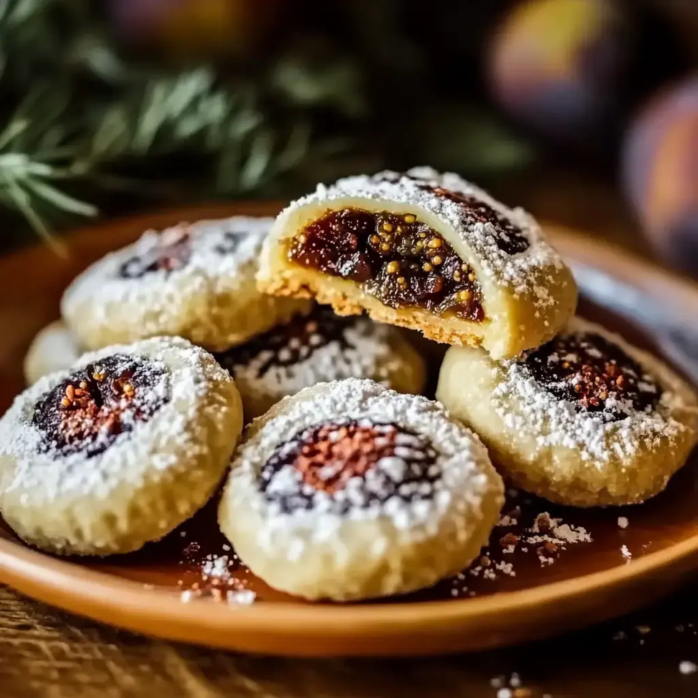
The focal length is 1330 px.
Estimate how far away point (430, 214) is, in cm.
22.2
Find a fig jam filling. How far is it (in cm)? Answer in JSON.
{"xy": [391, 260], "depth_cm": 22.9}
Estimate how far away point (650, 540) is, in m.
0.212
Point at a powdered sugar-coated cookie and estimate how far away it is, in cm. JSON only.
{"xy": [422, 260], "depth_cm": 22.7}
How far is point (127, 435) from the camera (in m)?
0.210
